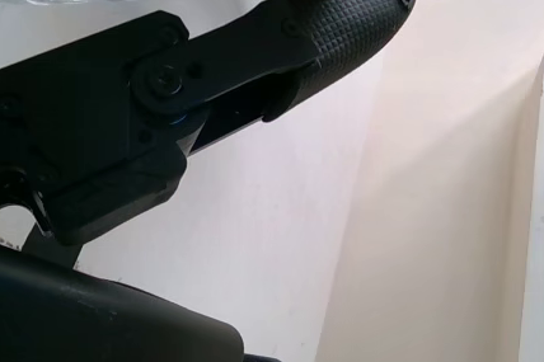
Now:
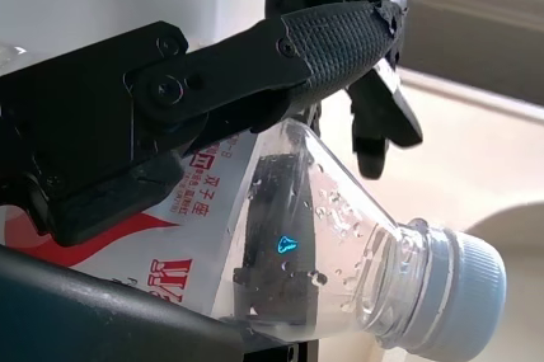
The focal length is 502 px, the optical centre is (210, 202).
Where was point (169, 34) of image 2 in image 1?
on the gripper
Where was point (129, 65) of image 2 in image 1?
on the gripper
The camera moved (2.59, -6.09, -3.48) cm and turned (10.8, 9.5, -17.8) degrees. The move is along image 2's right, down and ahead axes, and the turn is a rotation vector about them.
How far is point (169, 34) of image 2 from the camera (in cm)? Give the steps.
Same point in image 1: it moves with the camera, so can't triangulate
Estimated depth ≈ 8.4 cm
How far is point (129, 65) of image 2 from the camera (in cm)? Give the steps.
Same point in image 1: it moves with the camera, so can't triangulate
Estimated depth ≈ 8.0 cm
